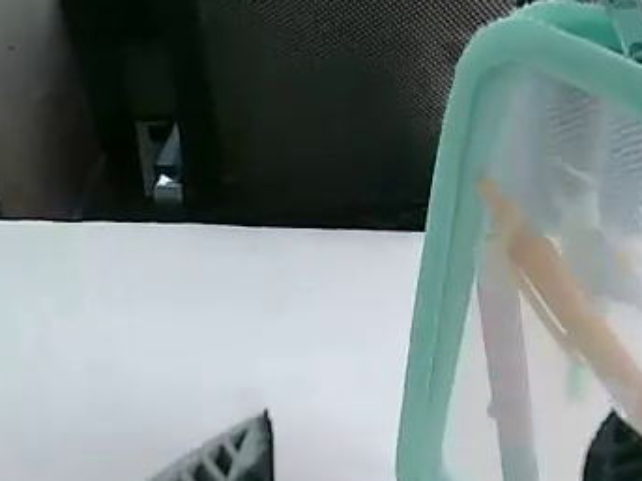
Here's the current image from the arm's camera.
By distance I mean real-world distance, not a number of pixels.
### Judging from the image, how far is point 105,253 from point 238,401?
16.6 cm

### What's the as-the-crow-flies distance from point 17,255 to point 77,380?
13.6 cm

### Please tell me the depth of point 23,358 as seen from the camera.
44.8 cm

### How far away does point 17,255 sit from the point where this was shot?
53.3 cm

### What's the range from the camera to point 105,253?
53.0 cm

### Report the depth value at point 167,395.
41.9 cm

